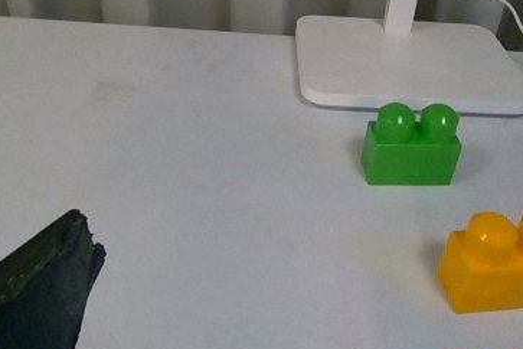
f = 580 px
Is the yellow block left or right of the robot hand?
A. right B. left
A
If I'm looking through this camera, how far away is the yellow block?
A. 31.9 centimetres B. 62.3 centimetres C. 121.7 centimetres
A
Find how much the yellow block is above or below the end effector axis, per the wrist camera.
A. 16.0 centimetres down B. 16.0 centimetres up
A
